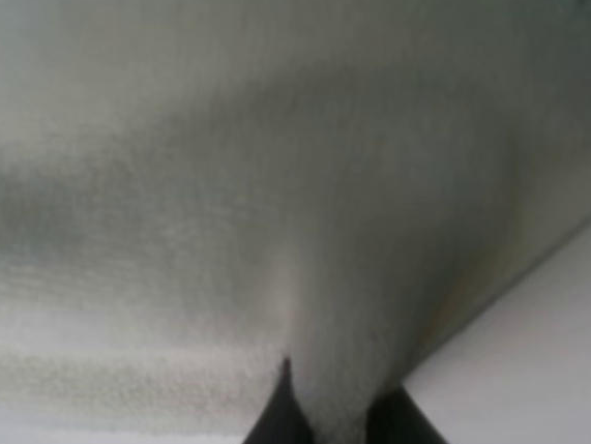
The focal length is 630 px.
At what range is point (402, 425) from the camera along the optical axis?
0.092 metres

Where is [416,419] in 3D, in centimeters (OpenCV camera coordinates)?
(1.8, 3.0, 9.4)

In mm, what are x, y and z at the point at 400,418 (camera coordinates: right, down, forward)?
(16, 30, 94)

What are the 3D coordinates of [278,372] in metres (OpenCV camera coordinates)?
(-0.003, 0.028, 0.116)

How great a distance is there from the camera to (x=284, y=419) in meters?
0.095

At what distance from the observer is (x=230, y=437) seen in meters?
0.129

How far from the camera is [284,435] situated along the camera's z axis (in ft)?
0.299

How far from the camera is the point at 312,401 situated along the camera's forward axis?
10.2cm

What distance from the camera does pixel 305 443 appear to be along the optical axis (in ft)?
0.295

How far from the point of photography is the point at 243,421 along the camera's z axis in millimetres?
126

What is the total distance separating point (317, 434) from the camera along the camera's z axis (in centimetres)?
10.3

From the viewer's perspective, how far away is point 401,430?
0.091m
